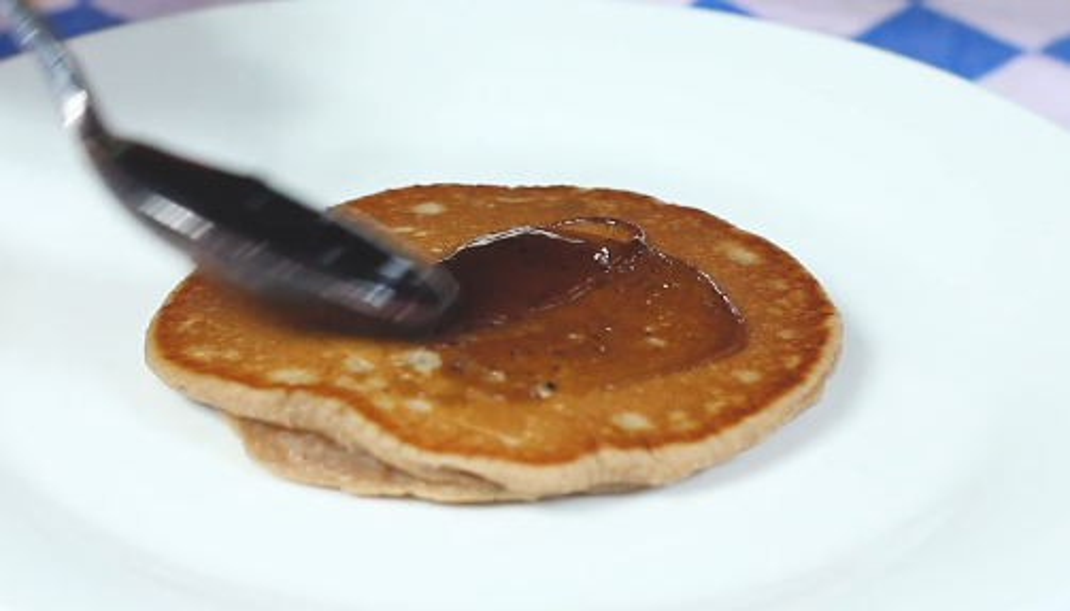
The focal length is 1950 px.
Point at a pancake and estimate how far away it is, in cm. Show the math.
Position in the image: (511, 428)
Opposite edges: (173, 384), (837, 345)
Size in pixels = sqrt((837 - 173)^2 + (384 - 345)^2) = 665 px
Physical size: about 11.0 cm
Depth = focal length * physical size / size in pixels = 1950 * 11.0 / 665 = 32.3 cm
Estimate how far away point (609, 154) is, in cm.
42.6
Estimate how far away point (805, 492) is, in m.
0.313
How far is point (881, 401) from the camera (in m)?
0.336
